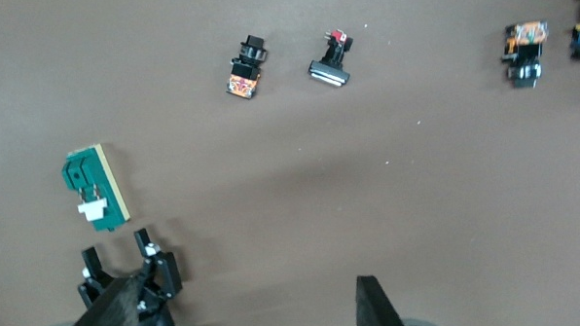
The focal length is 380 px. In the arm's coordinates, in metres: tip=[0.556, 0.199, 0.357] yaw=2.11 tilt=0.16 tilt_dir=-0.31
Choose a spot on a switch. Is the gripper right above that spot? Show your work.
Switch: pixel (94, 187)
Going straight down, the gripper lands at: (291, 136)
Error right in the picture ≈ -0.269 m
Error up in the picture ≈ -0.064 m
Picture right, in the arm's axes = (cos(yaw), sin(yaw)) = (cos(2.11), sin(2.11)) = (-0.513, 0.858)
Picture up, in the arm's axes = (-sin(yaw), cos(yaw)) = (-0.858, -0.513)
Move = error right × picture right + error up × picture up = -0.269 × (-0.513, 0.858) + (-0.064) × (-0.858, -0.513) = (0.193, -0.198) m
Target = tip + move = (0.556, 0.199) + (0.193, -0.198) = (0.749, 0.001) m
Length of the move = √(0.193² + (-0.198)²) = 0.277 m
Lined up (within 0.02 m)? 0.277 ≥ 0.02, so no
